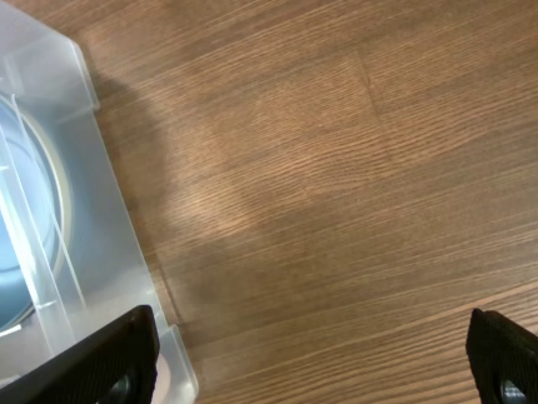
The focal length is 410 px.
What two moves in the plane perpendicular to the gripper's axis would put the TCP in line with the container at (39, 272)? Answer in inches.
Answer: left: 6.4 in, down: 2.9 in
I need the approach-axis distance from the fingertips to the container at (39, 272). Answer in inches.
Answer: 4.4 in
